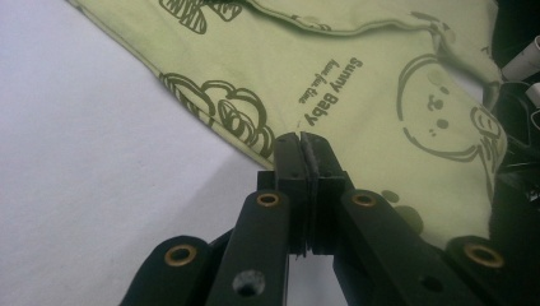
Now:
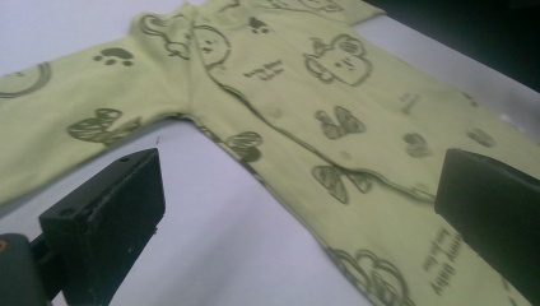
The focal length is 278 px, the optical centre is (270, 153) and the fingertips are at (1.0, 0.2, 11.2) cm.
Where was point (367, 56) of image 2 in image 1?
out of view
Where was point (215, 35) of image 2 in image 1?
out of view
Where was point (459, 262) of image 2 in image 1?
[345, 91]
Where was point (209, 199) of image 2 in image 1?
out of view
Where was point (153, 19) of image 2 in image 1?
out of view
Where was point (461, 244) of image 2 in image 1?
[352, 74]
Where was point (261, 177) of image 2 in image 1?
[77, 2]
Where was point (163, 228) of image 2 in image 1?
out of view
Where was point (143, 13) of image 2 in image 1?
out of view
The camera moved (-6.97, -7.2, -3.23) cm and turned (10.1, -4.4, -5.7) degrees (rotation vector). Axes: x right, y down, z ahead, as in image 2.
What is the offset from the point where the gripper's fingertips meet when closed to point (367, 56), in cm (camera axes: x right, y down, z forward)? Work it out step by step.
Same point in image 1: out of view, so can't triangulate
Estimated depth ~ 30.5 cm
Right of the camera ~ 10.8 cm
Down from the camera ~ -10.7 cm
Offset = (right, down, depth) - fingertips = (10.8, -10.7, 30.5) - (1.0, 0.2, 11.2) = (9.8, -10.9, 19.3) cm
Is that point where the fingertips would close? no
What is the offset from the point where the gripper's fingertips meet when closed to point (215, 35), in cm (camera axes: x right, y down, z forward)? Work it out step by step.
Same point in image 1: out of view, so can't triangulate
Estimated depth ~ 26.4 cm
Right of the camera = (x - centre x) * depth / focal length = (215 - 270) * 26.4 / 278 = -5.2 cm
Down from the camera = (y - centre y) * depth / focal length = (35 - 153) * 26.4 / 278 = -11.2 cm
Offset = (right, down, depth) - fingertips = (-5.2, -11.2, 26.4) - (1.0, 0.2, 11.2) = (-6.2, -11.4, 15.2) cm
Is that point where the fingertips would close? no
